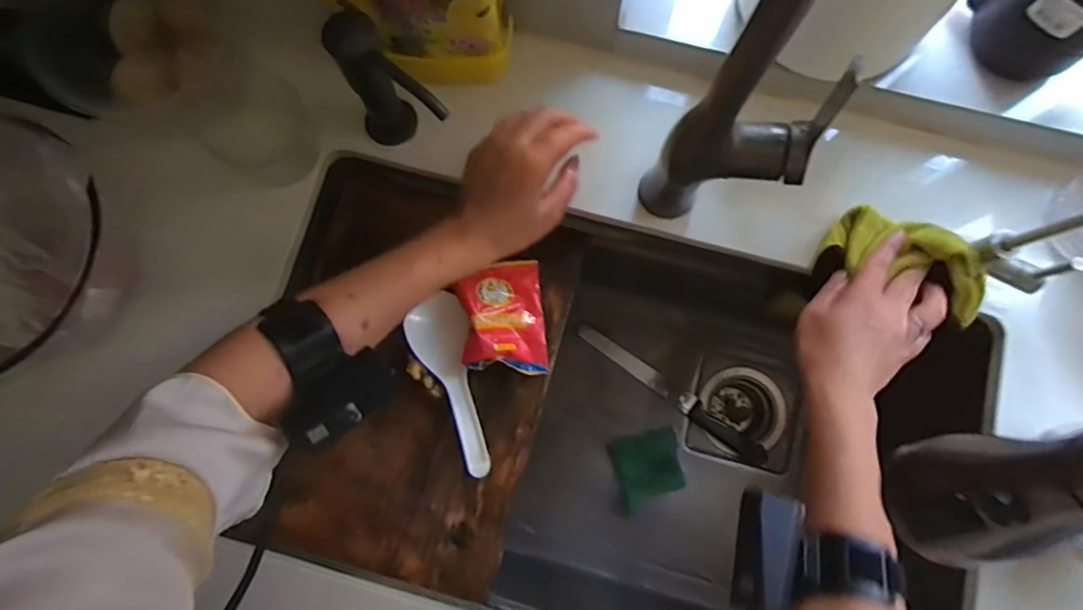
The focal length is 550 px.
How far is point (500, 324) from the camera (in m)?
0.489
